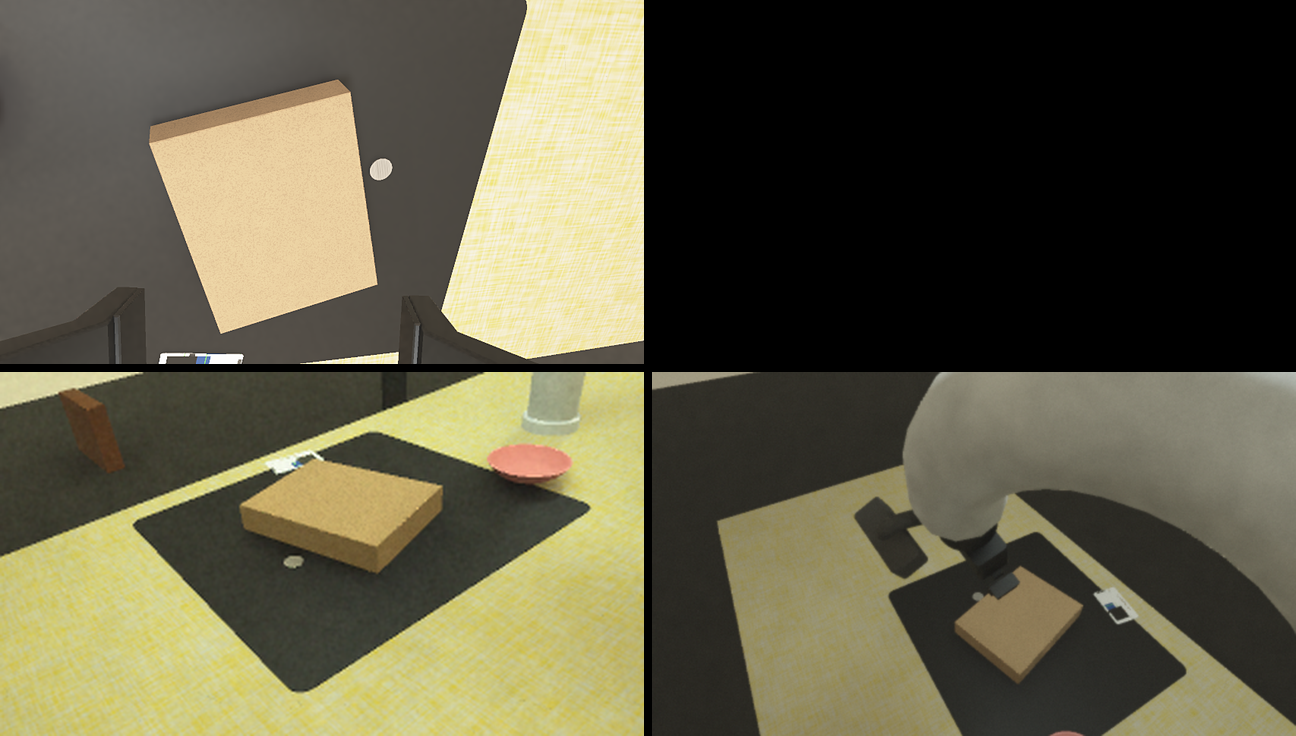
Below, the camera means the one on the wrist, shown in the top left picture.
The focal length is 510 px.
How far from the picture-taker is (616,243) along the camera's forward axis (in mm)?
626

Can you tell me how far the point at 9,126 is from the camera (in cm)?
38.2

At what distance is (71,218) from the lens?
428mm

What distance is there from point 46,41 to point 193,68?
103 millimetres

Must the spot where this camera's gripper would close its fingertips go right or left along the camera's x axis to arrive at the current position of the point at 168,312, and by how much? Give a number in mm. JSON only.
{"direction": "left", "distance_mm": 136}

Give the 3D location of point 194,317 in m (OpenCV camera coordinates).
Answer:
(-0.127, 0.136, 0.510)

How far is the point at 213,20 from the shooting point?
384 millimetres

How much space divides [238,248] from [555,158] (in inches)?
13.46

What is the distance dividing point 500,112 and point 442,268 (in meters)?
0.18

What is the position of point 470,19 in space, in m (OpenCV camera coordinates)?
(0.127, -0.140, 0.437)

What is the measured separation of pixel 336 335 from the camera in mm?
573

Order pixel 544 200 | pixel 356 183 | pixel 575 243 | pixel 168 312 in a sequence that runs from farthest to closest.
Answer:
pixel 575 243 > pixel 544 200 > pixel 168 312 > pixel 356 183

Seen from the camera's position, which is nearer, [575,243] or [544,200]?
[544,200]

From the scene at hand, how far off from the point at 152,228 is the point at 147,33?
170 millimetres

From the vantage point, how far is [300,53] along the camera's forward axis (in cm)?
41.3

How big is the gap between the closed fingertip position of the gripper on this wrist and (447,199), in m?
0.41

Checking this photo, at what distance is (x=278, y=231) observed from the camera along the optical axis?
1.456 ft

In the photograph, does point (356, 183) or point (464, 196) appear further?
point (464, 196)

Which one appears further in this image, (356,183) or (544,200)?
(544,200)

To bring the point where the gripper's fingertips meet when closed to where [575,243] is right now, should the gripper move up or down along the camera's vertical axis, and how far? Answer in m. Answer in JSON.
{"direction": "down", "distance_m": 0.034}

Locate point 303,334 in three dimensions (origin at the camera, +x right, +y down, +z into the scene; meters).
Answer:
(-0.020, 0.167, 0.559)

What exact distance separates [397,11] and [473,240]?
27.0cm

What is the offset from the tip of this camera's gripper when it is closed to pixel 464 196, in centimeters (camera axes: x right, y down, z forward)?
(16.1, -2.5, 39.1)

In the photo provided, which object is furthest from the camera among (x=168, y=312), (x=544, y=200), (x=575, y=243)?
(x=575, y=243)

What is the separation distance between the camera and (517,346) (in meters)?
0.67

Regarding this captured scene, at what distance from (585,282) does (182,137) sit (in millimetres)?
535

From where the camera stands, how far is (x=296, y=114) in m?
0.40
